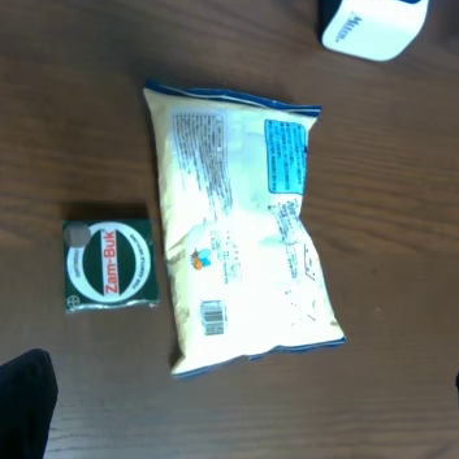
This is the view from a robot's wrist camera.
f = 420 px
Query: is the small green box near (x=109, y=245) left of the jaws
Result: Yep.
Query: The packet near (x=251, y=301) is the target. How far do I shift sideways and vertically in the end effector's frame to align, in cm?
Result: To line the gripper up with the packet near (x=251, y=301) in its own frame, it should move 0.1 cm to the left and 11.0 cm down.
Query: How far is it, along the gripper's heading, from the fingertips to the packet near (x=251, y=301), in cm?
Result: The packet near (x=251, y=301): 17.8 cm.
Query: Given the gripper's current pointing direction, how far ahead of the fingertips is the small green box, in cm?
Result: The small green box is 18.8 cm ahead.
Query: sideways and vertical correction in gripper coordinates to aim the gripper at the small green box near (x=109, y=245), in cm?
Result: The gripper should go 10.0 cm to the left and 7.0 cm down.
